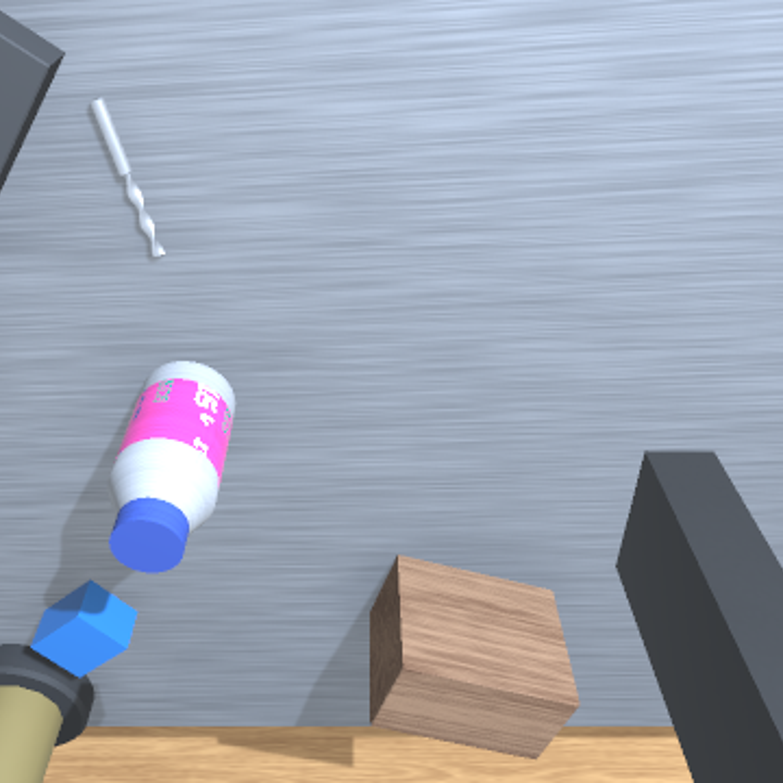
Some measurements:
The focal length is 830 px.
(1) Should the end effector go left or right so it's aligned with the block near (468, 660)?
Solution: right
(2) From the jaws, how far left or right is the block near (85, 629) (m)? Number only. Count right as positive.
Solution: -0.135
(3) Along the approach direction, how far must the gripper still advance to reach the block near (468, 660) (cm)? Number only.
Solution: 18.9
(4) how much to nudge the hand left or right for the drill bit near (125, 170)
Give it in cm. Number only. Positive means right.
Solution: -8.1
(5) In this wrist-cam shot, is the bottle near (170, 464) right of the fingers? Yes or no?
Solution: No.
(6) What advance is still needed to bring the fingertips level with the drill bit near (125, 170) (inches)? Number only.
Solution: 9.5
